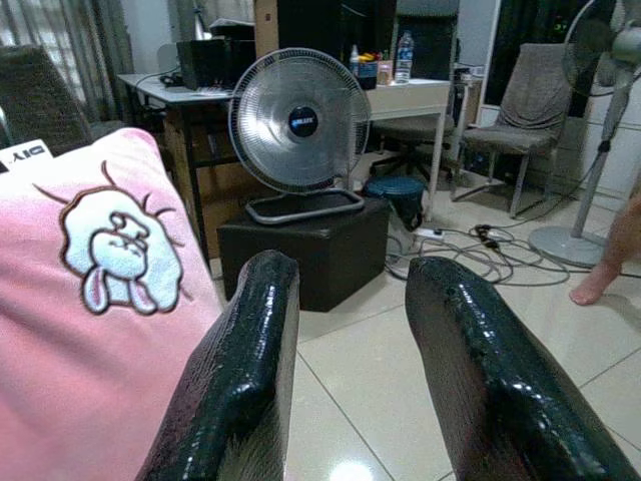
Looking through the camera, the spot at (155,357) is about 9.4 in away.
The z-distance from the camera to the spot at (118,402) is 8.9 in.
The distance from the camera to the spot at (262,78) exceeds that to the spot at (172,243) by 39.8 in.
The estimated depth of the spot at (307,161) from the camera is 53.0 in.
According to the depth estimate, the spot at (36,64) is 53.8 in from the camera.
